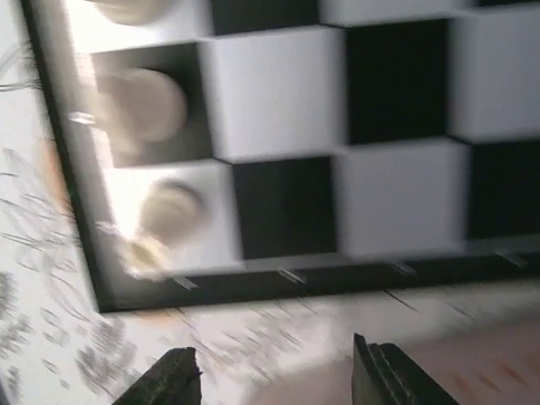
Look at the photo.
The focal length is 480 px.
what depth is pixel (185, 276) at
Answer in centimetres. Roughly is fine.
14 cm

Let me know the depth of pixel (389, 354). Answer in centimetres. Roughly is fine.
9 cm

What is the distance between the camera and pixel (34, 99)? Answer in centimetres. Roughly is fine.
14 cm

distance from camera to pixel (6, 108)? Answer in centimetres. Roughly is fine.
14 cm

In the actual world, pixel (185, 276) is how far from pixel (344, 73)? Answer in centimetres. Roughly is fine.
7 cm

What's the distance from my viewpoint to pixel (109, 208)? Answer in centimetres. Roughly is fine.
13 cm

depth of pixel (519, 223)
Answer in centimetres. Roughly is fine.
13 cm

